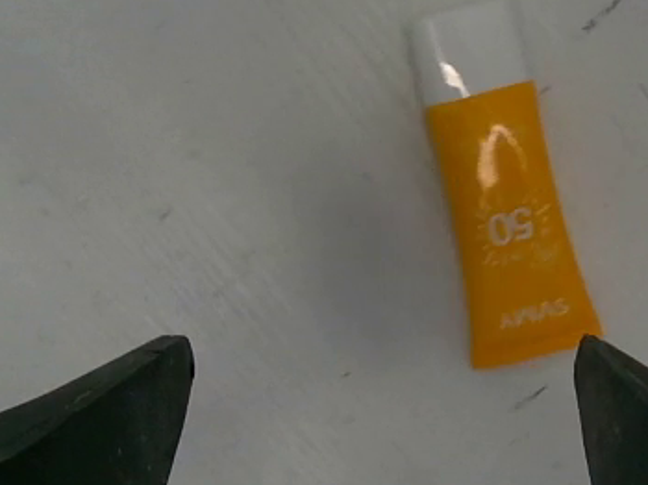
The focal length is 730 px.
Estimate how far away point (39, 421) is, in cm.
9.5
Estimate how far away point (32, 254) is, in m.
0.242
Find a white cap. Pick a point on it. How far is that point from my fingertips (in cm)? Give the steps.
Where the fingertips would meet: at (380, 352), depth ≈ 14.9 cm
White cap: at (474, 52), depth ≈ 21.8 cm
Ahead = object depth − fingertip depth = 21.8 − 14.9 = 6.9 cm
Right of the fingertips ≈ 2.5 cm
Down from the fingertips ≈ -8.2 cm
Distance = √(ahead² + right² + down²) = √(6.9² + 2.5² + (-8.2)²) = 11.0 cm
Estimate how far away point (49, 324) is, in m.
0.247
